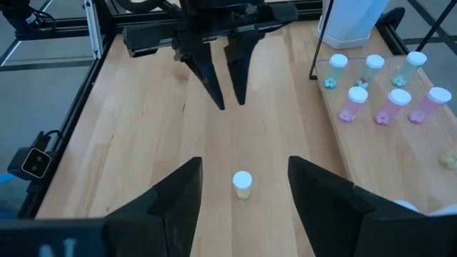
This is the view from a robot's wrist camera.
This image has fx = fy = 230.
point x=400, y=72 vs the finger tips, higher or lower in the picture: higher
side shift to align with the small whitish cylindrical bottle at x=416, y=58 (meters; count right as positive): 0.300
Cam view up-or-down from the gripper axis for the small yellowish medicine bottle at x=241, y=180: down
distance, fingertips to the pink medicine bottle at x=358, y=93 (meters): 0.303
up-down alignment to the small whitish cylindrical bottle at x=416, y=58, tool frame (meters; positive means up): 0.026
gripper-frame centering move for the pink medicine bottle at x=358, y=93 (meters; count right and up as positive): (0.183, -0.021)
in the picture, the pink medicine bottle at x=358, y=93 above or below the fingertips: above
